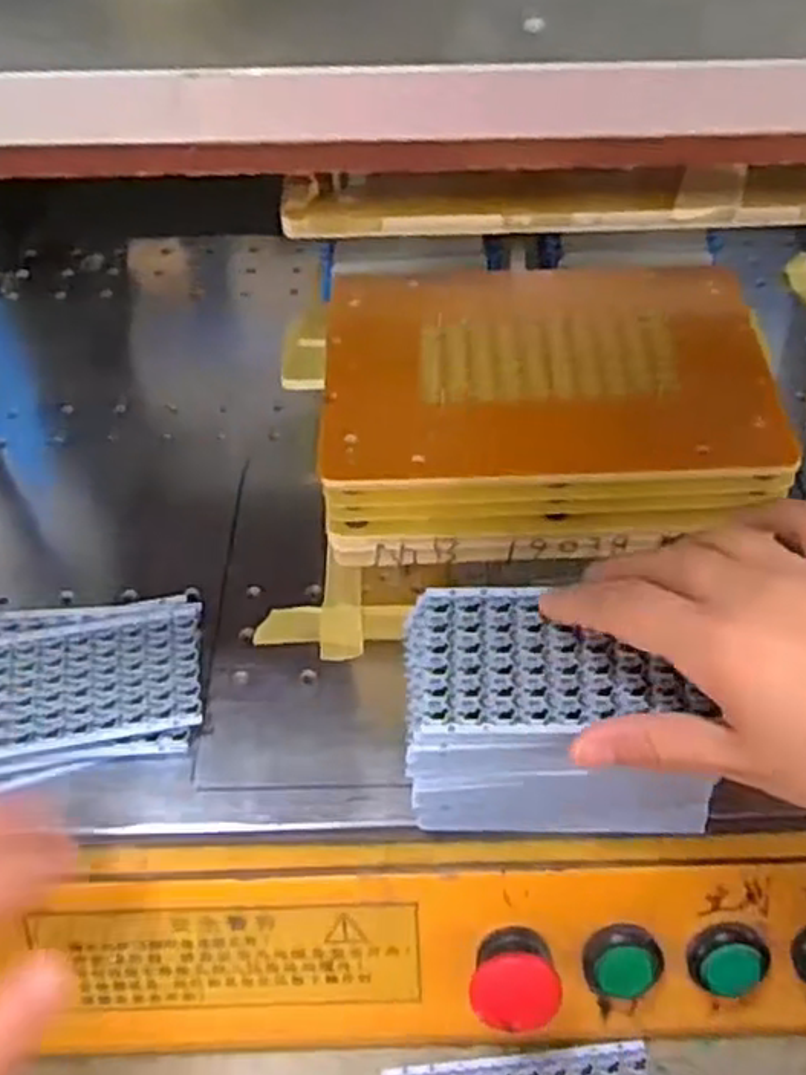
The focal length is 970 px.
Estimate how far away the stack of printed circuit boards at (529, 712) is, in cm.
38.0
